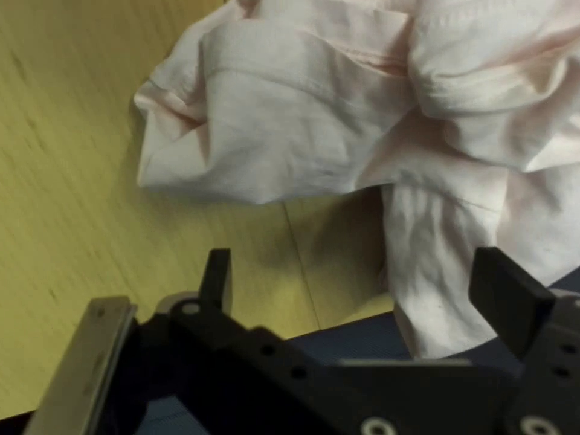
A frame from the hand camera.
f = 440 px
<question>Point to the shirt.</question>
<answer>(299, 114)</answer>
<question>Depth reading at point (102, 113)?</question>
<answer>Approximately 210 millimetres</answer>
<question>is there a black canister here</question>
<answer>No</answer>
